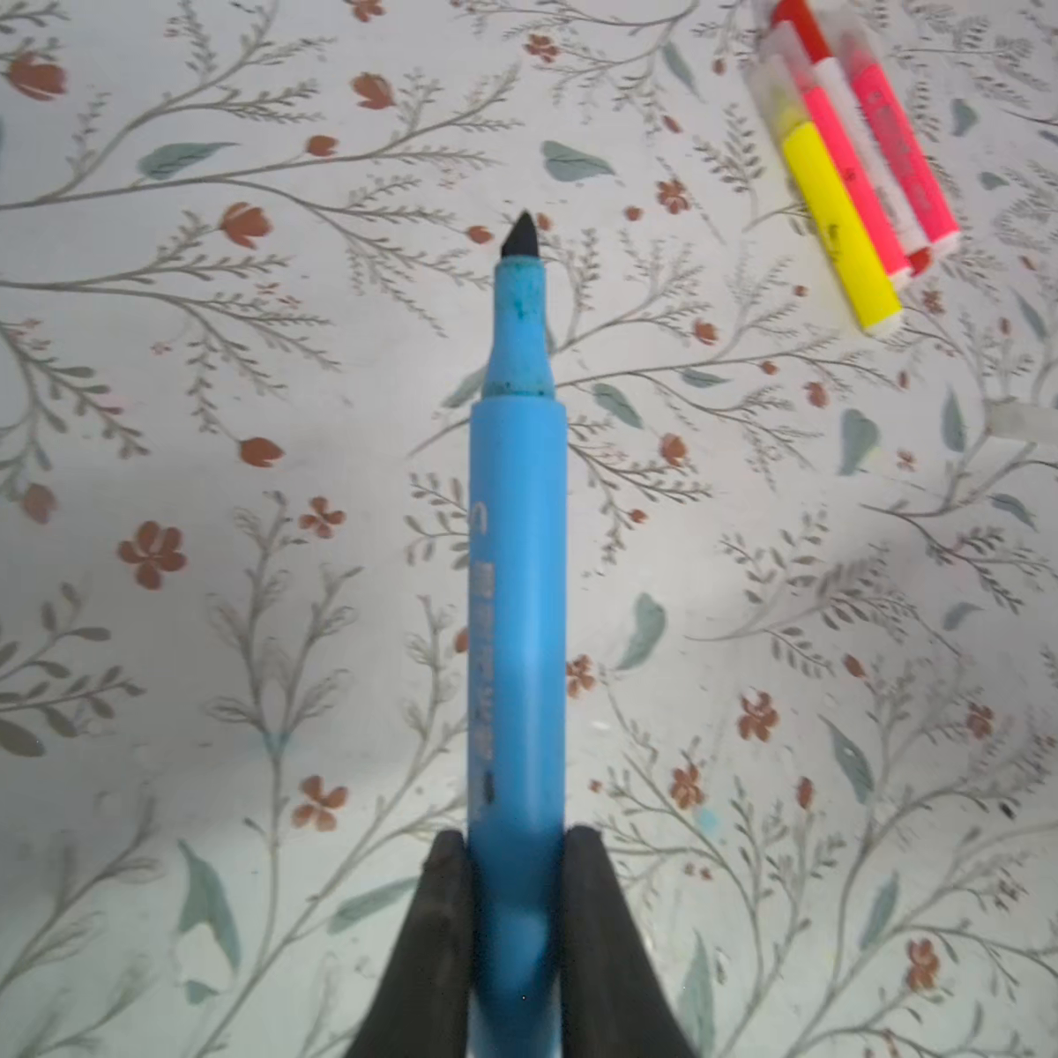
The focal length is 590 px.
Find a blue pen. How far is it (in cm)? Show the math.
Location: (516, 519)
Edge pixels: (469, 635), (564, 636)
Size in pixels = √((564 − 469)² + (636 − 635)²) = 95 px
Real size ≈ 1.4 cm
Distance = focal length × real size ÷ size in pixels = 590 × 1.4 ÷ 95 = 8.7 cm
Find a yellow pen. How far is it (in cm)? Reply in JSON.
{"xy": [775, 90], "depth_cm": 28.0}
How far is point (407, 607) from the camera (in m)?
0.182
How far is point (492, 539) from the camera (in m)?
0.086
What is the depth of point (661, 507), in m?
0.217
